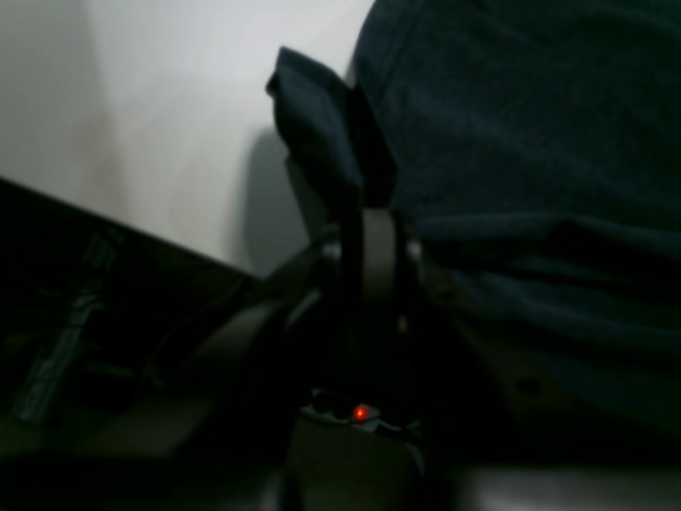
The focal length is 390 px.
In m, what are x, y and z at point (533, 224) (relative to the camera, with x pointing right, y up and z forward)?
(0.072, 0.012, 0.140)

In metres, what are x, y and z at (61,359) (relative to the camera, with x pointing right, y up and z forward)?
(-0.572, -0.214, 0.816)

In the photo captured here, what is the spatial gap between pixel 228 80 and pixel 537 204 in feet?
0.453

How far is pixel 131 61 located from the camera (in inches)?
6.71

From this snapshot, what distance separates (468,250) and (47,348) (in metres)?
0.953

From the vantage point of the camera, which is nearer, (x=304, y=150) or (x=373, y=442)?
(x=304, y=150)

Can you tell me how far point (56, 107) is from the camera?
0.541ft

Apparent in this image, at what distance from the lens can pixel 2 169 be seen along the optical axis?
0.159 m

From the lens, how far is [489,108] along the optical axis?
0.160m

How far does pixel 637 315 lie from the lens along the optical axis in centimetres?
13.8

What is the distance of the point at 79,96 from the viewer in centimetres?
16.6

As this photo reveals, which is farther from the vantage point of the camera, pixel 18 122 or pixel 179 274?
pixel 179 274

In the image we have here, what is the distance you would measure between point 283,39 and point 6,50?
11.8cm

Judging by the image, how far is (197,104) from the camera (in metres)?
0.167

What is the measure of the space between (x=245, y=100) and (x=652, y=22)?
0.183 m

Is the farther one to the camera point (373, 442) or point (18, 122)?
point (373, 442)

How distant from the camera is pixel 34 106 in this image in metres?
0.165

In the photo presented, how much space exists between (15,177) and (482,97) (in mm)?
192

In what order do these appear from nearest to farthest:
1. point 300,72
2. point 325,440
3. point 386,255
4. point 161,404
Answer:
1. point 161,404
2. point 386,255
3. point 300,72
4. point 325,440

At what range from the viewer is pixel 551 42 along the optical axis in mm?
166

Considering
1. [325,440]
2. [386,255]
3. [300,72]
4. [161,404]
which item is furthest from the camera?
[325,440]

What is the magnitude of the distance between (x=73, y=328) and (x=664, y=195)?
978 mm

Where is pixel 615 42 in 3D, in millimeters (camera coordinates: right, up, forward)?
(122, 95, 164)
